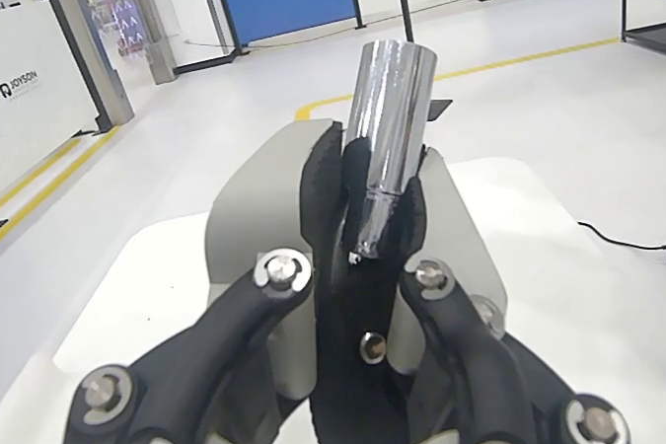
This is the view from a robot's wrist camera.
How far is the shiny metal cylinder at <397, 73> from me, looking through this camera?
112 millimetres.
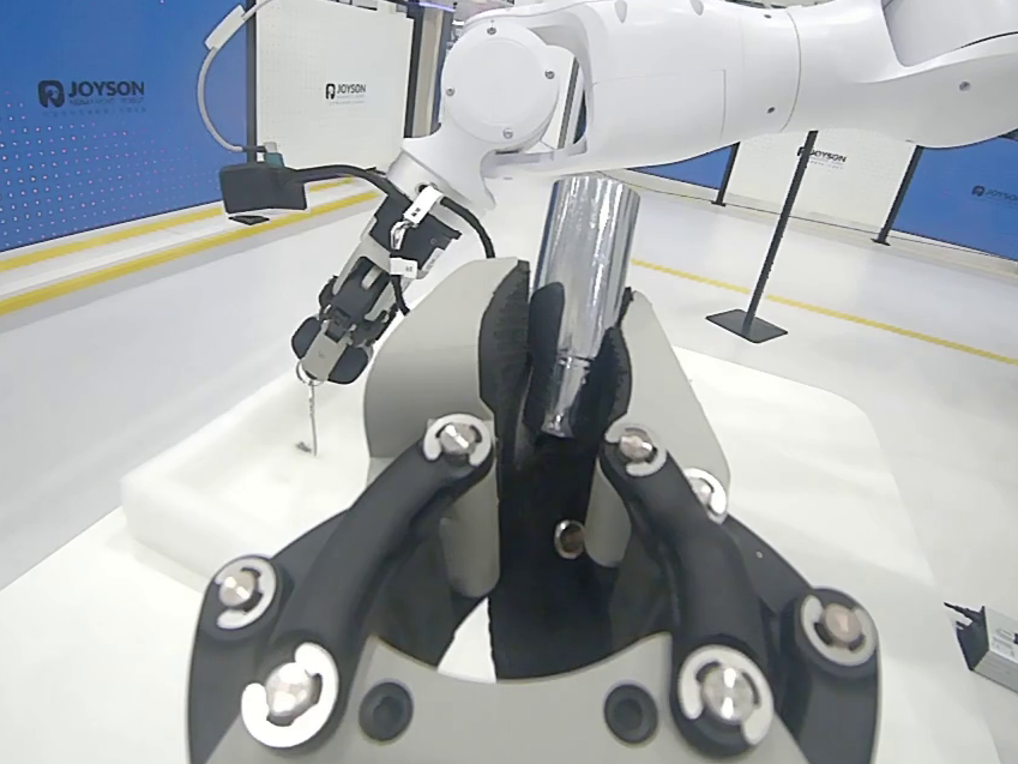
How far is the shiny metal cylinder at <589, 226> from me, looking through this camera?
122 millimetres.
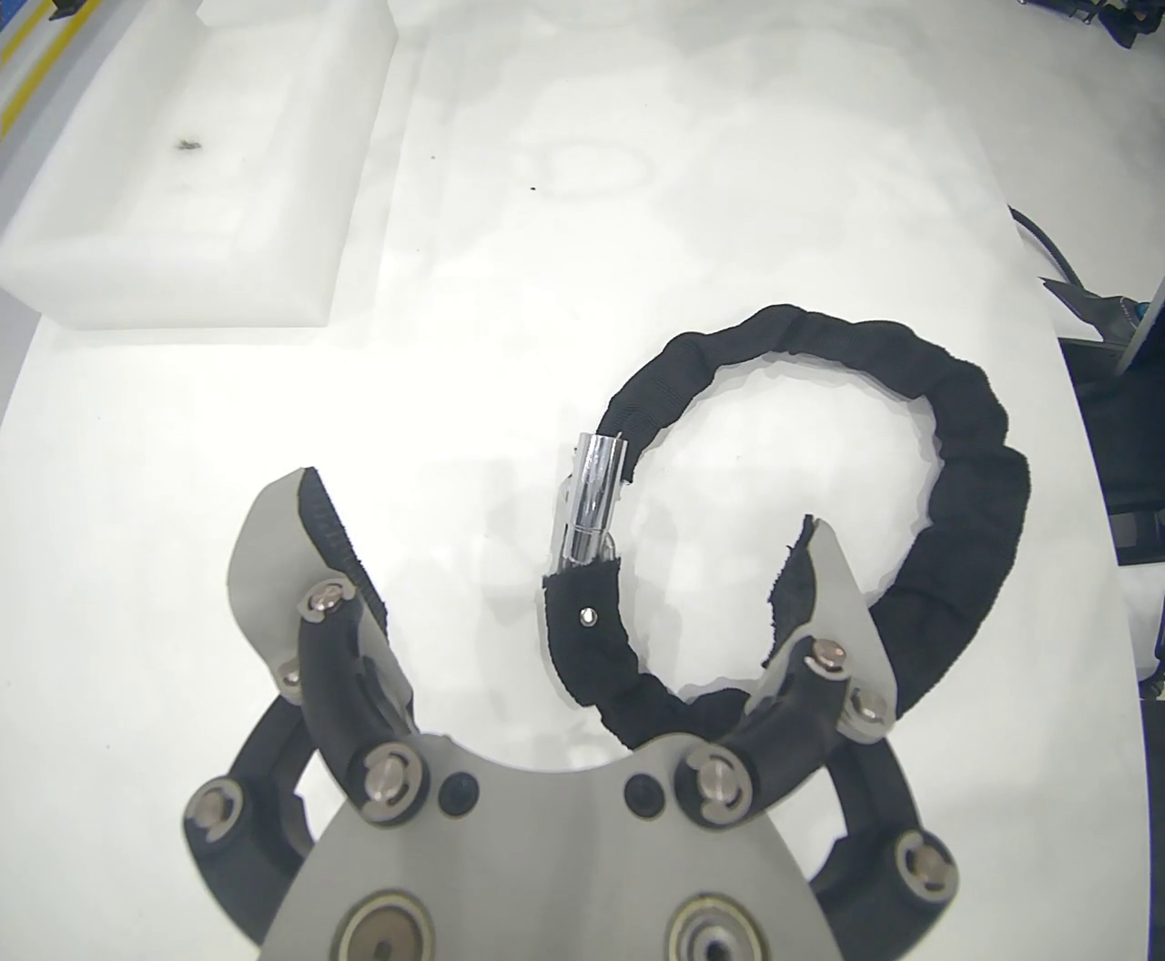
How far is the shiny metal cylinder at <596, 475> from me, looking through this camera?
166 millimetres.
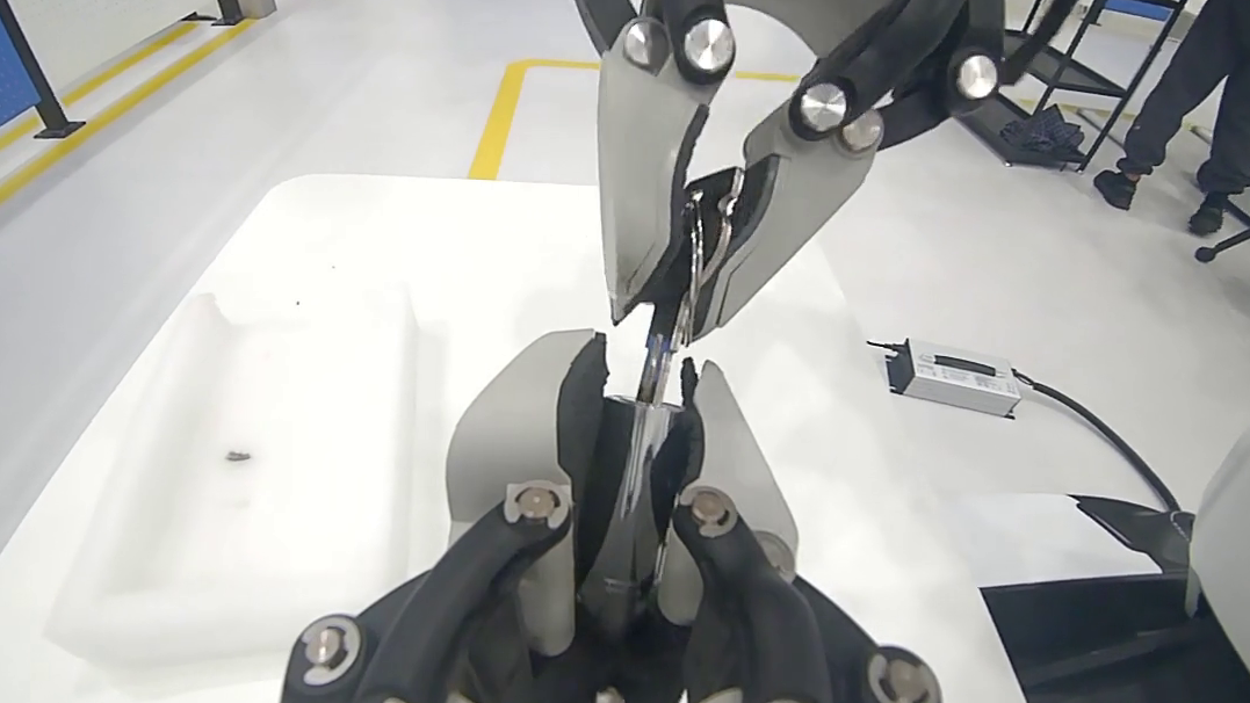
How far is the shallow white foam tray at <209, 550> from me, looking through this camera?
309 millimetres.
